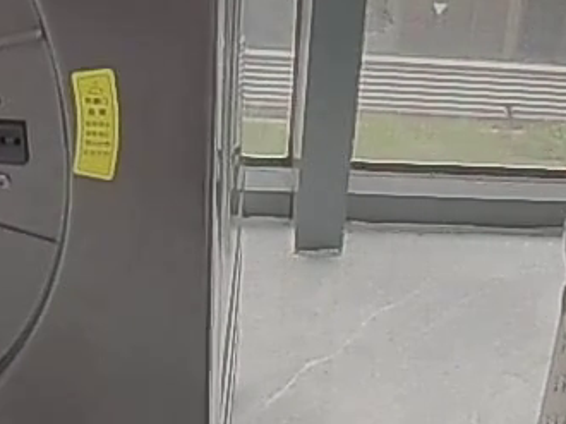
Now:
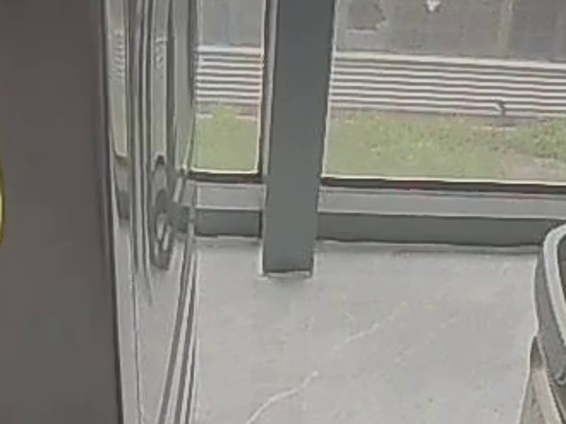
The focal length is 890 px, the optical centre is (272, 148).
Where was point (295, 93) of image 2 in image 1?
[329, 82]
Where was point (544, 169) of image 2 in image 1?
[557, 162]
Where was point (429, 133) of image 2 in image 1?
[436, 135]
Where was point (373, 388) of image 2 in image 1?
[402, 357]
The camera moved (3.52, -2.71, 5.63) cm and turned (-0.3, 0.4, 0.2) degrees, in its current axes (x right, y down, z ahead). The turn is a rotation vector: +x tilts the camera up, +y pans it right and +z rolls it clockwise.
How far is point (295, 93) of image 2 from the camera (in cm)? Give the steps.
Match in image 1: (329, 82)
Lens distortion: small
With the camera's turn undone = (329, 82) rotated by (0.3, -0.4, -0.2) degrees = (323, 77)
Shift in x = 323 - 295 = 28 px
Pixels from centre = 323 - 272 = 51 px
Depth = (focal length * move right - pixels from centre * move ahead) / shift = (890 * 3.52 - 51 * 5.63) / 28 = (3132.8 - 287.13) / 28 = 2845.67 / 28 = 101.6 cm
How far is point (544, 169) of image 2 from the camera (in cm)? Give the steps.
Match in image 1: (557, 162)
Lens distortion: too large to triangulate
Estimated depth ≈ 125.4 cm
